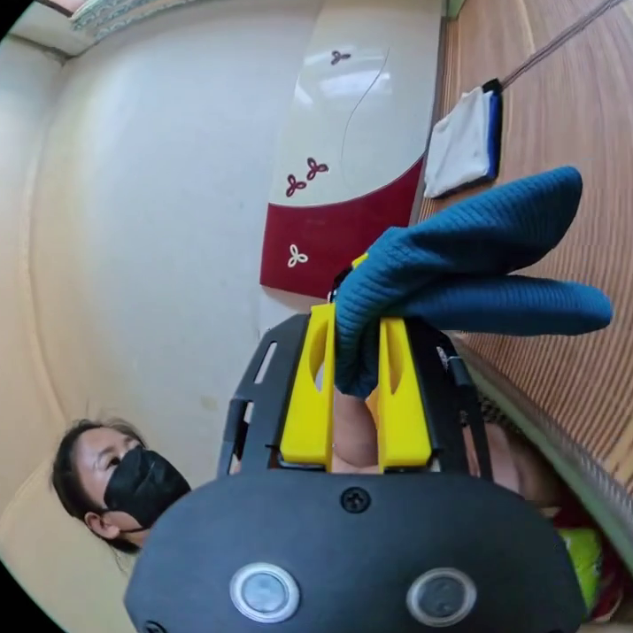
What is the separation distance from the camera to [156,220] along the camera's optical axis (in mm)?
1193

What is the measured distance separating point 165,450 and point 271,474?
242.0cm

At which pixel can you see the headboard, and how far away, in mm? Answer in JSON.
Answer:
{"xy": [346, 169], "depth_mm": 901}

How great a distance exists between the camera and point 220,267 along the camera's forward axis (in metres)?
1.203

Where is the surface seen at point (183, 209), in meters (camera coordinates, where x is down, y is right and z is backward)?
(-0.554, -0.725, -1.162)

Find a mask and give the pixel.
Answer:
(125,478)

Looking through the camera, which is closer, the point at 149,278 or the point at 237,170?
the point at 237,170

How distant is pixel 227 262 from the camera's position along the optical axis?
46.73 inches

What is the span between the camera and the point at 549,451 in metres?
0.217

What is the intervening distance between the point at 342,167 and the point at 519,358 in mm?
931

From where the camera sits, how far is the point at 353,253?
3.215 feet

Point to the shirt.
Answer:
[469, 267]

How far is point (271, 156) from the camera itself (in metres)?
1.006

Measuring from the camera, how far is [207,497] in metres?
0.048

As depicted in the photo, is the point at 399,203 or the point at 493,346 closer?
the point at 493,346

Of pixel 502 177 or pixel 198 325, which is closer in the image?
pixel 502 177

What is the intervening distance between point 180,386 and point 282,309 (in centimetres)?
94.3

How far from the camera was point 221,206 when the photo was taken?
112.0cm

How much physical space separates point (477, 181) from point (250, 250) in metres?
0.973

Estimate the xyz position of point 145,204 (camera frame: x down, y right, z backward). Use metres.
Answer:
(-0.619, -1.011, -1.174)
